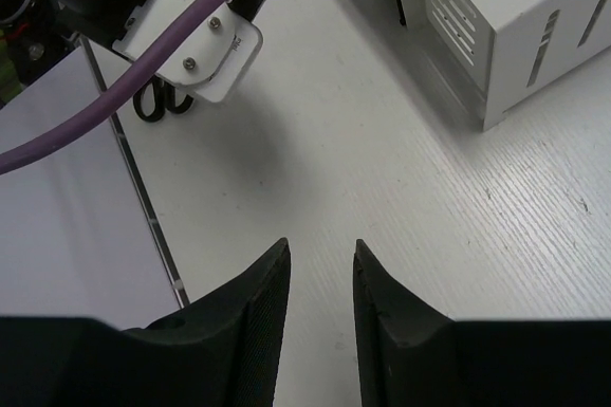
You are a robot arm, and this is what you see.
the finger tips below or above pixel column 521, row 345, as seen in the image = above
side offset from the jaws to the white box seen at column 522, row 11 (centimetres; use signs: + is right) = +8.5
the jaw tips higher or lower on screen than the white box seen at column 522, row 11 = lower
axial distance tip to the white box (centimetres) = 9.5
